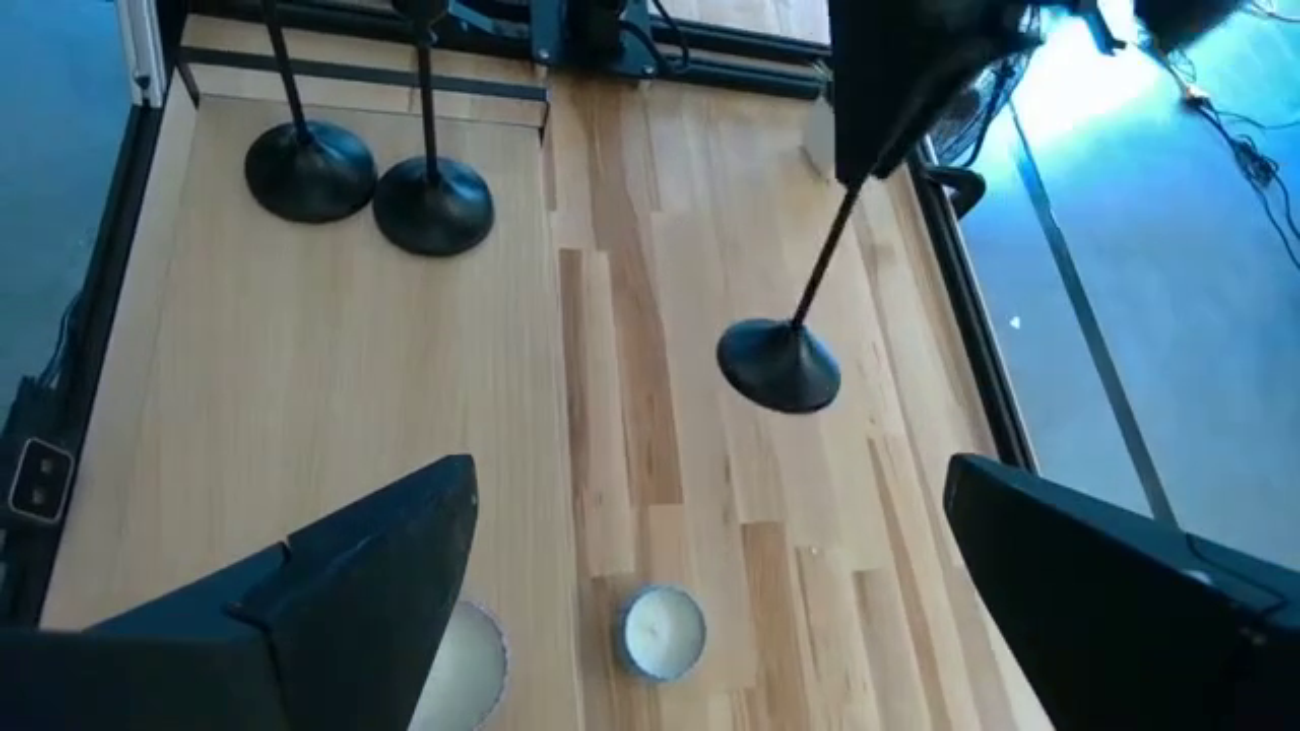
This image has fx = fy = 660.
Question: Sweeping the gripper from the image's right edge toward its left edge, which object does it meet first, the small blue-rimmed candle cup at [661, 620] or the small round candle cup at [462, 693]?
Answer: the small blue-rimmed candle cup

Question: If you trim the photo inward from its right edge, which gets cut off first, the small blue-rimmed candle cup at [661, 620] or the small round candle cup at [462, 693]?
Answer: the small blue-rimmed candle cup

